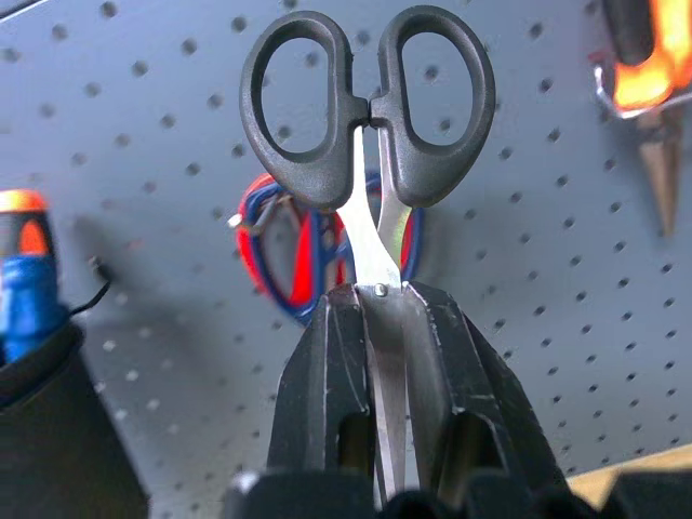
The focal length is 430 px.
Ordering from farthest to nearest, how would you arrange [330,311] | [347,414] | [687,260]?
[687,260]
[330,311]
[347,414]

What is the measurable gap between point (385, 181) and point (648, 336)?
0.243 meters

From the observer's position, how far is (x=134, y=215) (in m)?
0.218

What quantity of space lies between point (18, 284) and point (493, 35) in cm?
22.2

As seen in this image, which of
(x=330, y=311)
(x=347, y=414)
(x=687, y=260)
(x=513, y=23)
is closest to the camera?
(x=347, y=414)

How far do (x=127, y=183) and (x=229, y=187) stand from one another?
51 mm

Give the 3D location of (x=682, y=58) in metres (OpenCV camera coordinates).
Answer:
(0.136, -0.083, 0.169)

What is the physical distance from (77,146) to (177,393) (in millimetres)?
156

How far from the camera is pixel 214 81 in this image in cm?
19.4

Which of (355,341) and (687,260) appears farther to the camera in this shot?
(687,260)

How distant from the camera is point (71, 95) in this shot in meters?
0.196

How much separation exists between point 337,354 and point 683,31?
0.654 feet

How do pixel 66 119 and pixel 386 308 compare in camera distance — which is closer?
pixel 386 308

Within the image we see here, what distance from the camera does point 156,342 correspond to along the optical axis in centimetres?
25.1

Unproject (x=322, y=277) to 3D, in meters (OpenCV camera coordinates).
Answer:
(-0.011, 0.007, 0.209)

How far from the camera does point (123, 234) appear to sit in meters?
0.222

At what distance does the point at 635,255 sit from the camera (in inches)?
9.20

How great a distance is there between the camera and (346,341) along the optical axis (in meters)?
0.075

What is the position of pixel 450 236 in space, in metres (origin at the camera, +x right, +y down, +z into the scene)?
(0.056, -0.015, 0.226)

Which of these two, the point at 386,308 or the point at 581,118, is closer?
the point at 386,308

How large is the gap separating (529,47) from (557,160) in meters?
0.056

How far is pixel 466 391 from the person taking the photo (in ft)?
0.219

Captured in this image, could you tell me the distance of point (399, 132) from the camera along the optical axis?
0.100 m
